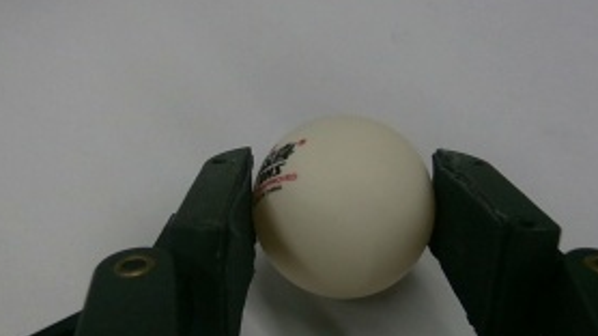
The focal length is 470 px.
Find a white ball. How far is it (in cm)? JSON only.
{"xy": [345, 199], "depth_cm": 7.5}
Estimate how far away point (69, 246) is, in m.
0.113
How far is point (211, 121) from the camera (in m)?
0.132
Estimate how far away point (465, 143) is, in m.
0.135
